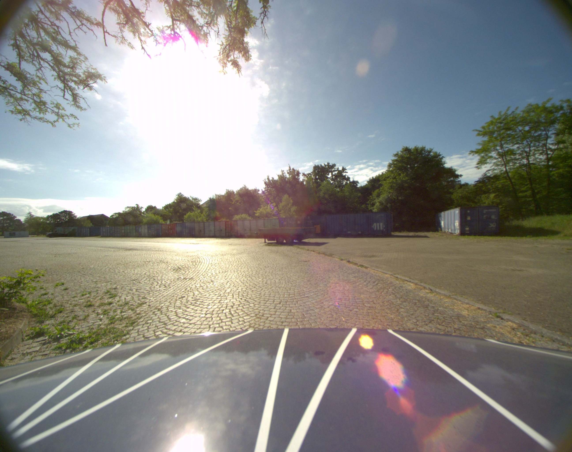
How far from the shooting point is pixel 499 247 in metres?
10.8

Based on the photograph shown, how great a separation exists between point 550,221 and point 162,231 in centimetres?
5136

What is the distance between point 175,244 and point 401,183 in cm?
3436

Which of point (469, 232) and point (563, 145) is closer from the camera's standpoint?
point (469, 232)

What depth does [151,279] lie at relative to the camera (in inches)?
263

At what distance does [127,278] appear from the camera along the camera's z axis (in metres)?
6.87

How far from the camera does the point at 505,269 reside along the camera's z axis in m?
6.54

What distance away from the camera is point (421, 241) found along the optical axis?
1494 cm

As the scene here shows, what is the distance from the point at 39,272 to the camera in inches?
308

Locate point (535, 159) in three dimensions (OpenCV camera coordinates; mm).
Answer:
(34563, -9625, 27928)

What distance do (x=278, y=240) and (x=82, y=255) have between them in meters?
14.2

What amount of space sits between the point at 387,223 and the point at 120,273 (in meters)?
21.5

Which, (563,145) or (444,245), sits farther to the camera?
(563,145)

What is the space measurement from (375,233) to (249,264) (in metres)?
17.0

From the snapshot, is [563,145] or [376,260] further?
[563,145]

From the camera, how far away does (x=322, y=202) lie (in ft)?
160

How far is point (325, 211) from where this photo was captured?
5033 centimetres

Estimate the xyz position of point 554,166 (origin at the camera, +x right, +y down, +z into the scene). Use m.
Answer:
(30.12, -6.98, 22.65)

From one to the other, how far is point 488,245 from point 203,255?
55.5 ft

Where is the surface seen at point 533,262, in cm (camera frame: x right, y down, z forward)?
(887, 123, 725)

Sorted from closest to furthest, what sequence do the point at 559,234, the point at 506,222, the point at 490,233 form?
the point at 559,234 → the point at 490,233 → the point at 506,222

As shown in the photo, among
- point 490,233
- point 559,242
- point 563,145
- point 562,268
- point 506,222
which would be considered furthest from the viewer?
point 563,145

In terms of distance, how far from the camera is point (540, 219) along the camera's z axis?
1806 cm
